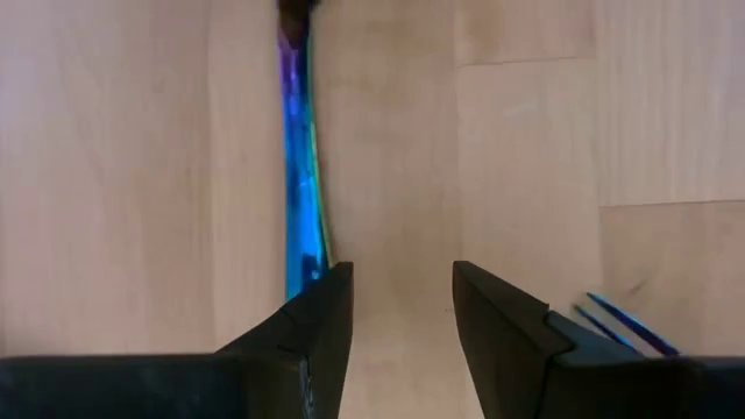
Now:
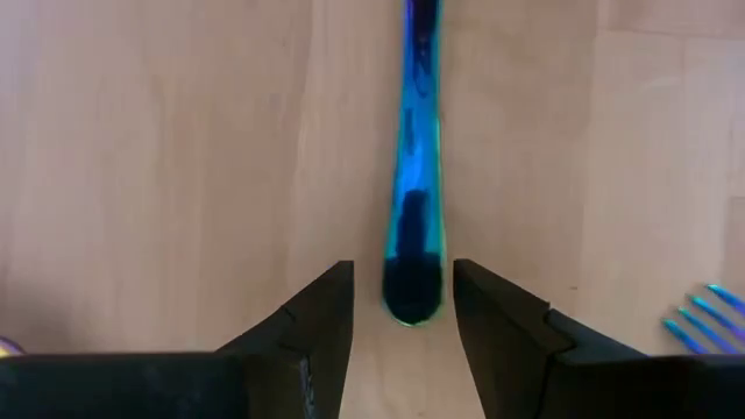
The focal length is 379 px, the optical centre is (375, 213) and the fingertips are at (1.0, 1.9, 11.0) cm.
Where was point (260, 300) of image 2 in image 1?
[198, 339]
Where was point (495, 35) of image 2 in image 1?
[365, 86]
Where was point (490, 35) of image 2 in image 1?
[360, 87]
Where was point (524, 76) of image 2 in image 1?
[395, 119]
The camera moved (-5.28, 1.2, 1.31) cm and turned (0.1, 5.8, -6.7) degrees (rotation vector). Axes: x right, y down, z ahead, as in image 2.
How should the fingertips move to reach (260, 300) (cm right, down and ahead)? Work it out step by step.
Same point in image 1: (198, 339)
Lens distortion: small
With the camera's turn undone = (198, 339) rotated by (-0.1, -5.8, 6.7) degrees = (134, 322)
Shift in x = 134 - 260 = -126 px
Pixels from centre = 134 - 375 = -241 px
Depth = (focal length * move right - pixels from centre * move ahead) / shift = (379 * (-5.28) - (-241) * 1.31) / (-126) = (-2001.12 - (-315.71)) / (-126) = -1685.41 / (-126) = 13.4 cm
Right of the camera = (x - centre x) * depth / focal length = (260 - 375) * 13.4 / 379 = -4.1 cm
Down from the camera = (y - centre y) * depth / focal length = (300 - 213) * 13.4 / 379 = 3.1 cm
Offset = (right, down, depth) - fingertips = (-4.1, 3.1, 13.4) - (1.0, 1.9, 11.0) = (-5.1, 1.2, 2.4) cm
Between the fingers? no
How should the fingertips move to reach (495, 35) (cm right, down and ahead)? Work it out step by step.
Same point in image 1: (365, 86)
Lens distortion: small
With the camera's turn undone = (365, 86) rotated by (-0.1, -5.8, 6.7) degrees = (341, 83)
Shift in x = 341 - 495 = -154 px
Pixels from centre = 341 - 375 = -34 px
Depth = (focal length * move right - pixels from centre * move ahead) / shift = (379 * (-5.28) - (-34) * 1.31) / (-154) = (-2001.12 - (-44.54)) / (-154) = -1956.58 / (-154) = 12.7 cm
Right of the camera = (x - centre x) * depth / focal length = (495 - 375) * 12.7 / 379 = 4.0 cm
Down from the camera = (y - centre y) * depth / focal length = (35 - 213) * 12.7 / 379 = -6.0 cm
Offset = (right, down, depth) - fingertips = (4.0, -6.0, 12.7) - (1.0, 1.9, 11.0) = (3.0, -7.9, 1.7) cm
Between the fingers? no
